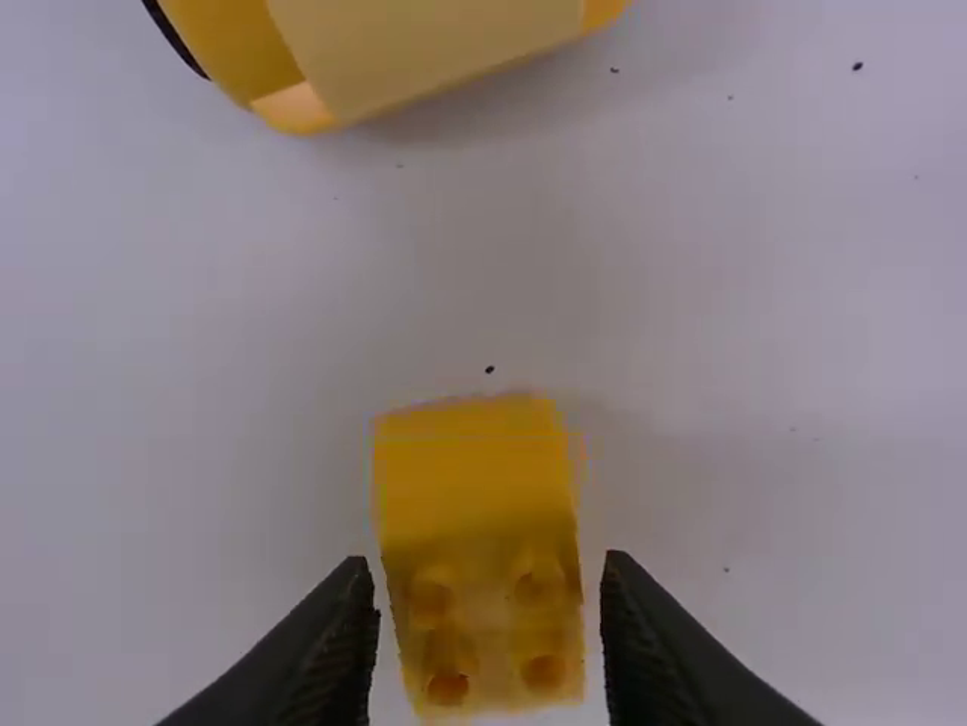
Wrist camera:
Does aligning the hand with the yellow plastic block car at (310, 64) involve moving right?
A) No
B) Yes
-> A
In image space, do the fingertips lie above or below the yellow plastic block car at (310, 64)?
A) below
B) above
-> A
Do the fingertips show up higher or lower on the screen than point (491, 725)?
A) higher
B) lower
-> A
